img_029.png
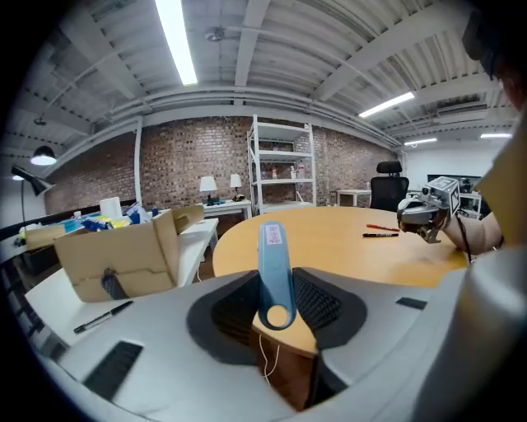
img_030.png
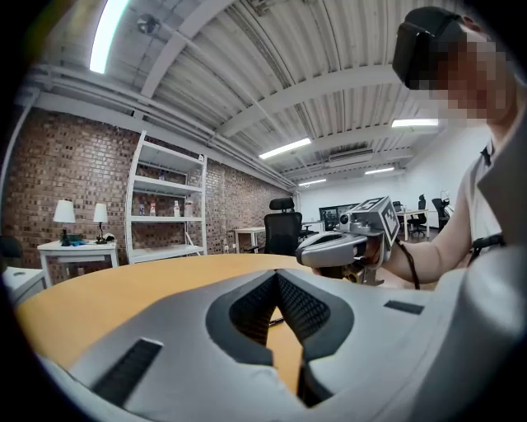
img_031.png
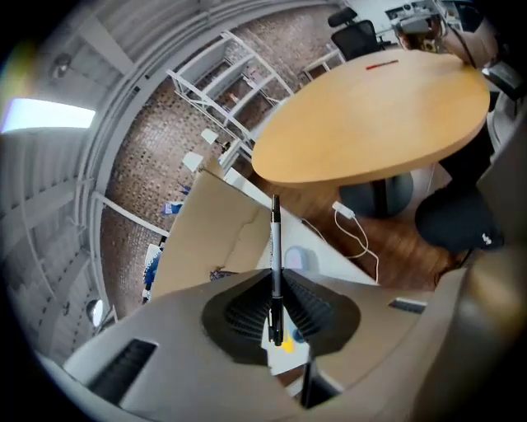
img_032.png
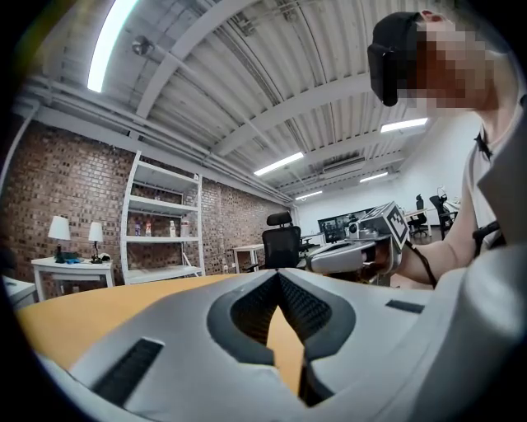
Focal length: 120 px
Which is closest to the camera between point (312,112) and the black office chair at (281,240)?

the black office chair at (281,240)

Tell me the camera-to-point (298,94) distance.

roughly 1.55 meters

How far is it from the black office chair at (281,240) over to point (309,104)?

roughly 2.03 meters

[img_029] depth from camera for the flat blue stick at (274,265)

roughly 0.10 meters

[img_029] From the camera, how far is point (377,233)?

roughly 0.38 meters

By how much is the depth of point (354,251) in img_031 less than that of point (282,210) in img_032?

4.82 meters

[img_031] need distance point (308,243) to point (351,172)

roughly 0.13 meters

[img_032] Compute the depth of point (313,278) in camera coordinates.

roughly 0.08 meters

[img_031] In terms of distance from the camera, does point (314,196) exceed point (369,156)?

yes

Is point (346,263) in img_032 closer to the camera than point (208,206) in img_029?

yes

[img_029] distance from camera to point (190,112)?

roughly 1.69 meters

